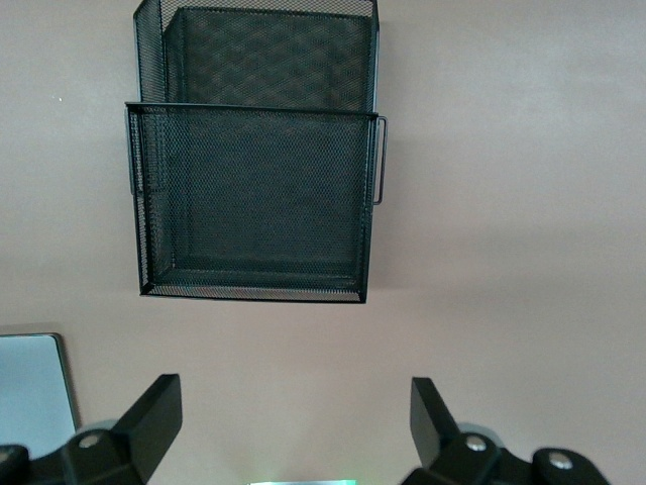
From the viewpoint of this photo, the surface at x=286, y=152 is 50.5 cm away.
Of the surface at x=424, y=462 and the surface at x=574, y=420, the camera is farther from the surface at x=574, y=420.
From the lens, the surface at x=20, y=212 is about 54.7 cm away.
